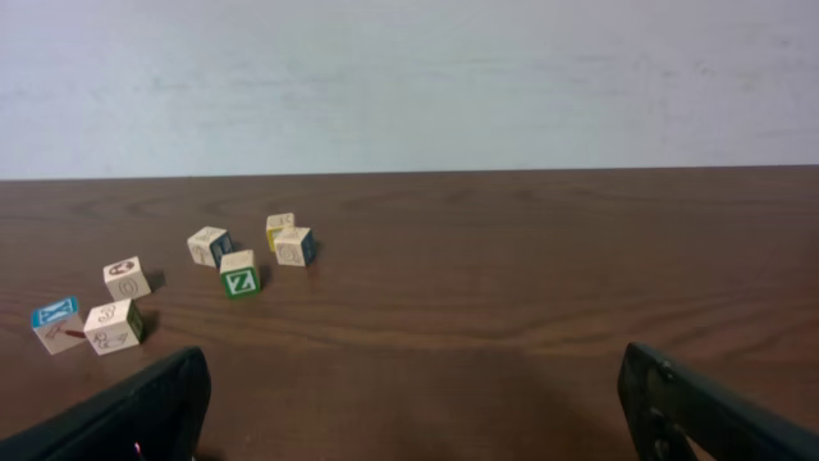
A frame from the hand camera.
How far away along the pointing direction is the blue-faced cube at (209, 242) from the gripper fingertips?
30.0 centimeters
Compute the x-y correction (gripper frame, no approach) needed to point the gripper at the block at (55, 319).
left 28.2 centimeters / down 13.2 centimeters
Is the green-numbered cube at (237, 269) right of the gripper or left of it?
left
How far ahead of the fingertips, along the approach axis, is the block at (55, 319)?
19.6 centimeters
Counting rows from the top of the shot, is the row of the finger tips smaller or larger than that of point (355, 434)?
smaller
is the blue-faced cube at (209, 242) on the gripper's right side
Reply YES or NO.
NO
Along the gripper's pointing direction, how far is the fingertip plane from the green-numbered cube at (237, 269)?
25.1 centimeters
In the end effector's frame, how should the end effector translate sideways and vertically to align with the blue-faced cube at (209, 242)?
left 20.0 centimeters / down 11.5 centimeters
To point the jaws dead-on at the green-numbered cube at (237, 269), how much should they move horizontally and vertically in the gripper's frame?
left 15.3 centimeters / down 11.7 centimeters
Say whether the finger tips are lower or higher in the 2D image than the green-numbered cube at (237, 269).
lower
